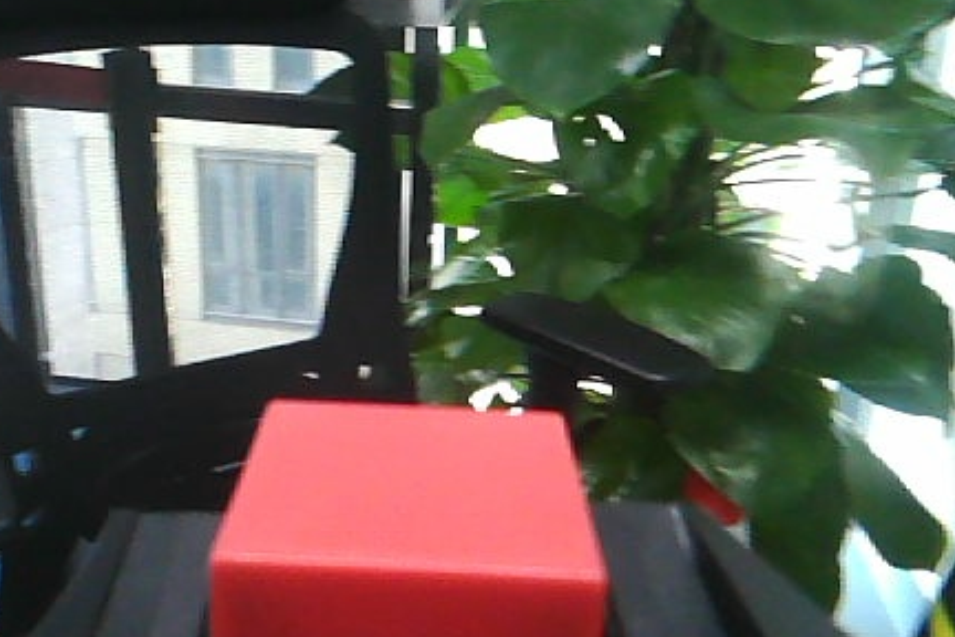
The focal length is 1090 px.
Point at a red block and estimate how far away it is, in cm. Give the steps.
Location: (407, 600)
Opposite edges: (211, 624), (602, 624)
Apparent size = 602 - 211 = 391 px
Real size ≈ 3.0 cm
Distance = focal length × real size / apparent size = 1090 × 3.0 / 391 = 8.4 cm
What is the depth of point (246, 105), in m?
1.053
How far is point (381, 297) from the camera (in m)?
1.094
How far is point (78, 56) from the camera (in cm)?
97.5
